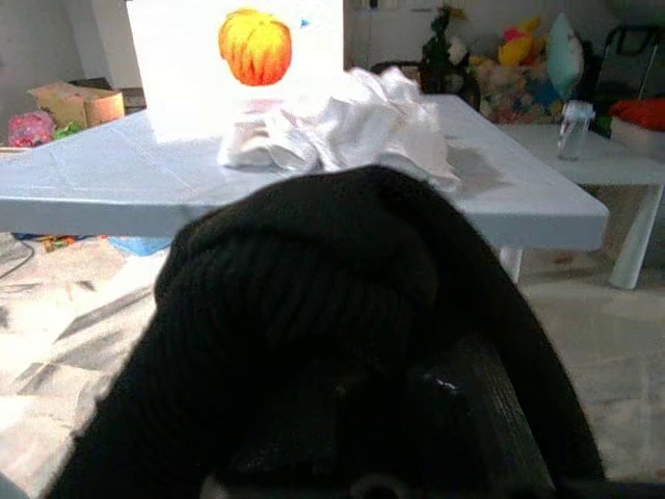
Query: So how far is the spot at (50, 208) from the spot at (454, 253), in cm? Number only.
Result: 50.7
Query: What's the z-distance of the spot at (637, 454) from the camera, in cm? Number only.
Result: 92.6
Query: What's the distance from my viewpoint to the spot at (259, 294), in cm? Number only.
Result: 5.8
